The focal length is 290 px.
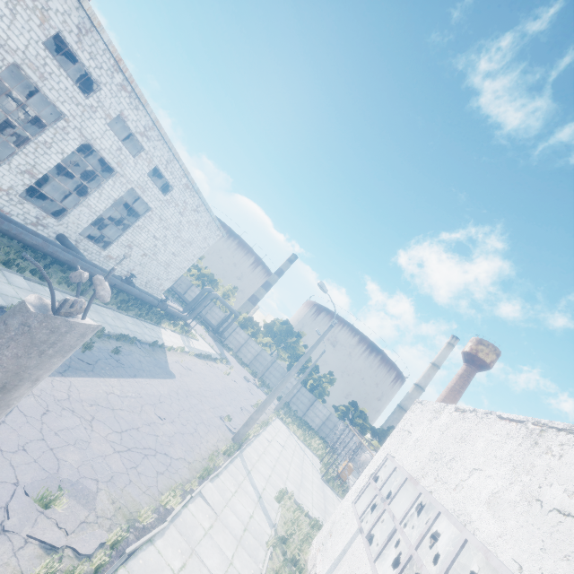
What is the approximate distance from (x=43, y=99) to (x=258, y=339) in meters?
43.1

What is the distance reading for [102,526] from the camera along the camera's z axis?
20.4 feet

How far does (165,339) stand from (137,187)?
11968mm

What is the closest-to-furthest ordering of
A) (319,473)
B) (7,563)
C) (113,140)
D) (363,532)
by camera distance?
(7,563) → (363,532) → (113,140) → (319,473)

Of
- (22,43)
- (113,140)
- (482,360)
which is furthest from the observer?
(482,360)

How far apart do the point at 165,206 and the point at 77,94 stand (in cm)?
1032

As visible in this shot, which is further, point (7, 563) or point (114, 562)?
point (114, 562)

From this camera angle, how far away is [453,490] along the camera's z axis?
7055 mm

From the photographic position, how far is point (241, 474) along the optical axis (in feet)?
43.4

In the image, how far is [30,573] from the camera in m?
4.57

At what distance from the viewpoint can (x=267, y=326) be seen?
4900 centimetres

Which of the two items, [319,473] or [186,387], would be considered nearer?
[186,387]

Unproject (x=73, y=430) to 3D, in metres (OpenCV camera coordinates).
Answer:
(-5.85, 3.91, 7.84)

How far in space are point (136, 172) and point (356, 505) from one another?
24249 millimetres

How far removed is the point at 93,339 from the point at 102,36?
15.4m

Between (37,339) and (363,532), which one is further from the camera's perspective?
(363,532)

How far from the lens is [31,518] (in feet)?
17.5

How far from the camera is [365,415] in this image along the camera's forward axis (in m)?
45.4

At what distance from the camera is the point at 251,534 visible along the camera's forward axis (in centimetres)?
1005

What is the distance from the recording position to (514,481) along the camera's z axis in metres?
5.71

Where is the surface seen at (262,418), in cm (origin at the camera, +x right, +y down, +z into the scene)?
(-217, 1157, 2527)

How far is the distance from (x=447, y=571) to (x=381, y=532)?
21.9 feet

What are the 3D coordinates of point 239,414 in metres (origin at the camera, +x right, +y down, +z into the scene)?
(-3.48, 9.28, 20.83)
